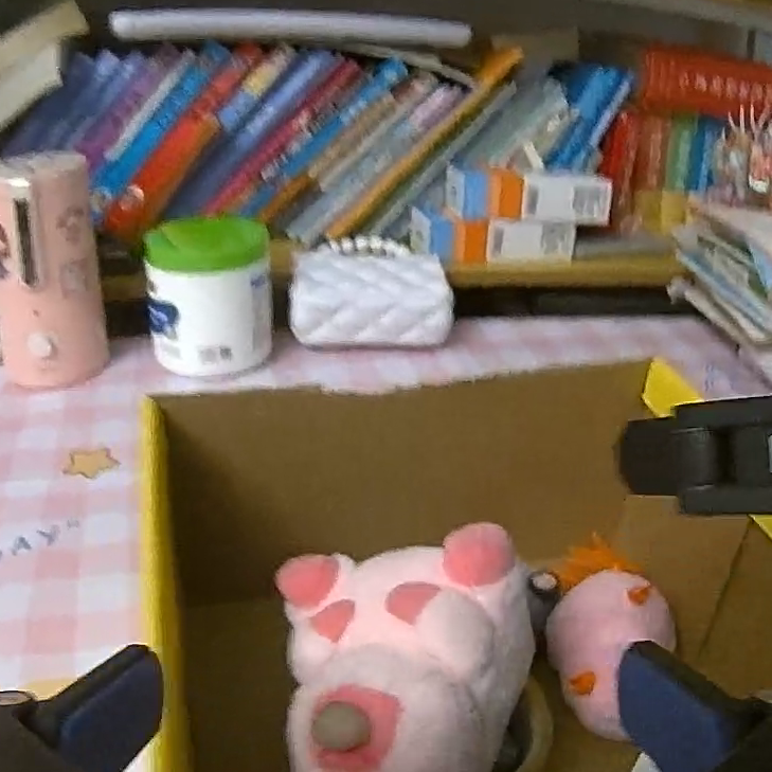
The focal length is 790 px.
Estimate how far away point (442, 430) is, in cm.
35.4
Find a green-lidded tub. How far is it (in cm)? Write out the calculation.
Position in the image: (209, 300)
Edges: (149, 300), (272, 293)
Size in pixels = √((272 - 149)² + (300 - 293)²) = 123 px
Actual size ≈ 8.9 cm
Depth = focal length × actual size / size in pixels = 790 × 8.9 / 123 = 57.2 cm
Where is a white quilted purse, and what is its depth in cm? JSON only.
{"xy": [373, 300], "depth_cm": 58.7}
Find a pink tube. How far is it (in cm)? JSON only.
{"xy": [42, 268], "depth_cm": 49.7}
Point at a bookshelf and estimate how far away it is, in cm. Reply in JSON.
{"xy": [392, 83], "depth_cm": 63.8}
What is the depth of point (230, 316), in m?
0.541
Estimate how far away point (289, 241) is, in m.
0.698
